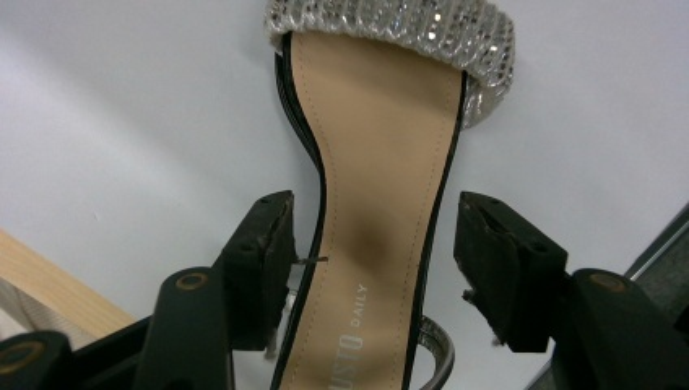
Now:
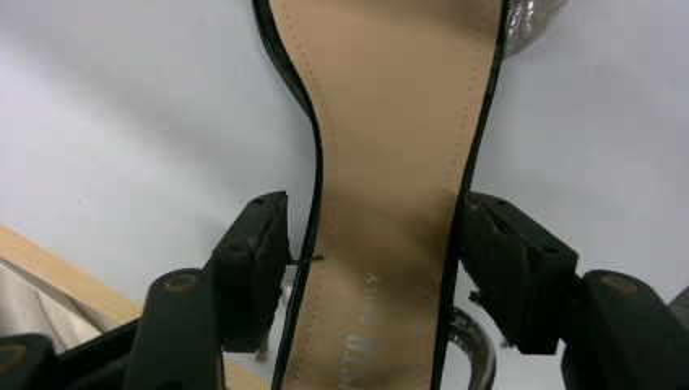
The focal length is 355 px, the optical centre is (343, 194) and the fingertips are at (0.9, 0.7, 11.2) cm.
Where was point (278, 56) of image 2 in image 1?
[294, 112]
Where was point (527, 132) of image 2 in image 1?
[477, 184]
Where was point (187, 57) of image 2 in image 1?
[214, 104]
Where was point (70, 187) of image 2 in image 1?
[87, 204]
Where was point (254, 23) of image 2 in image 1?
[274, 84]
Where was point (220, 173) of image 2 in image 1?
[228, 199]
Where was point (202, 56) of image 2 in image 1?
[227, 104]
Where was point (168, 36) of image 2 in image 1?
[200, 86]
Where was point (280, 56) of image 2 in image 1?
[296, 112]
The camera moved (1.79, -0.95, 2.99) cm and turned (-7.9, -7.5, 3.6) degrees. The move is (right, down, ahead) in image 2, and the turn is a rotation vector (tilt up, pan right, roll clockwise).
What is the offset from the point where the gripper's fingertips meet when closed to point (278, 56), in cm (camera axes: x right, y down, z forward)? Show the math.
Match in image 1: (294, 112)
Lens distortion: small
Without the rotation = (294, 112) rotated by (7.9, 7.5, -3.6) degrees = (333, 61)
Parallax in x = 333 - 278 = 55 px
Pixels from centre = 333 - 343 = -10 px
Depth = (focal length * move right - pixels from centre * move ahead) / parallax = (355 * 1.79 - (-10) * 2.99) / 55 = (635.45 - (-29.9)) / 55 = 665.35 / 55 = 12.1 cm
Right of the camera = (x - centre x) * depth / focal length = (278 - 343) * 12.1 / 355 = -2.2 cm
Down from the camera = (y - centre y) * depth / focal length = (56 - 194) * 12.1 / 355 = -4.7 cm
From the fingertips = (right, down, depth) - fingertips = (-2.2, -4.7, 12.1) - (0.9, 0.7, 11.2) = (-3.1, -5.4, 0.9) cm
Would the fingertips close on that exact spot? no
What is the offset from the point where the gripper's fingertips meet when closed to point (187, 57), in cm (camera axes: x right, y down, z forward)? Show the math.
Match in image 1: (214, 104)
Lens distortion: small
Without the rotation = (214, 104) rotated by (7.9, 7.5, -3.6) degrees = (253, 61)
Parallax in x = 253 - 187 = 66 px
Pixels from centre = 253 - 343 = -90 px
Depth = (focal length * move right - pixels from centre * move ahead) / parallax = (355 * 1.79 - (-90) * 2.99) / 66 = (635.45 - (-269.1)) / 66 = 904.55 / 66 = 13.7 cm
Right of the camera = (x - centre x) * depth / focal length = (187 - 343) * 13.7 / 355 = -6.0 cm
Down from the camera = (y - centre y) * depth / focal length = (57 - 194) * 13.7 / 355 = -5.3 cm
From the fingertips = (right, down, depth) - fingertips = (-6.0, -5.3, 13.7) - (0.9, 0.7, 11.2) = (-6.9, -6.0, 2.5) cm
Would the fingertips close on that exact spot? no
